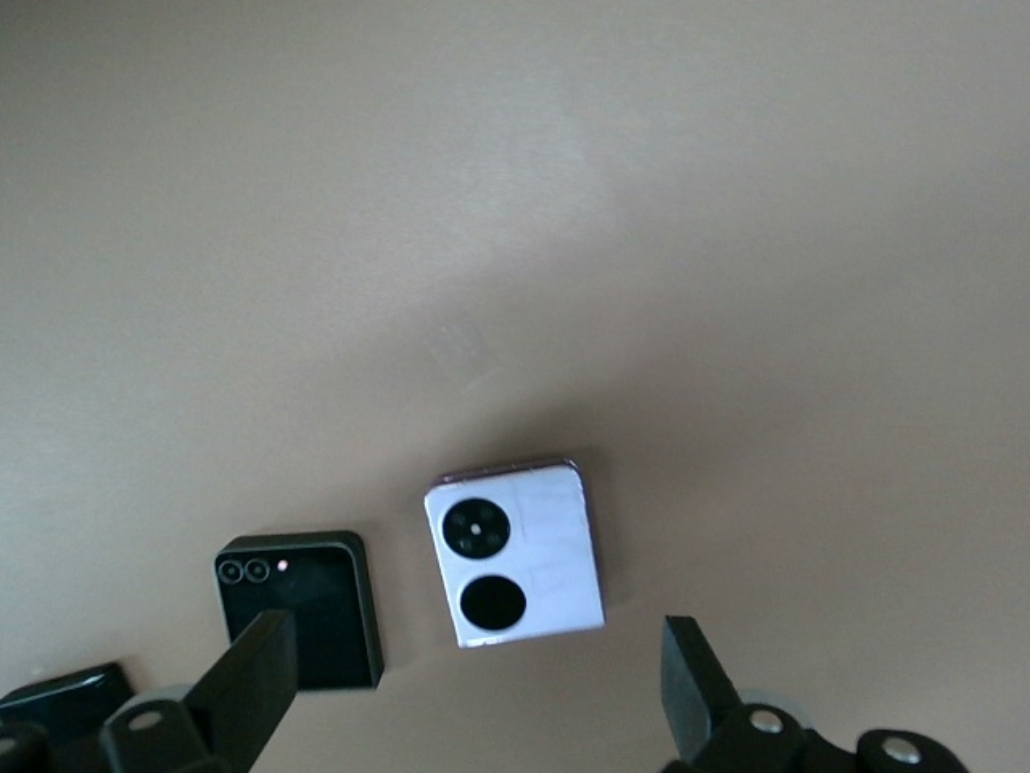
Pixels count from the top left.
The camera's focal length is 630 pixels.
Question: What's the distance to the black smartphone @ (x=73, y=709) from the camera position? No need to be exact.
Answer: 331 millimetres

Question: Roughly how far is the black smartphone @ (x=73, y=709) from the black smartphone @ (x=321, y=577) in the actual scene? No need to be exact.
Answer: 165 millimetres

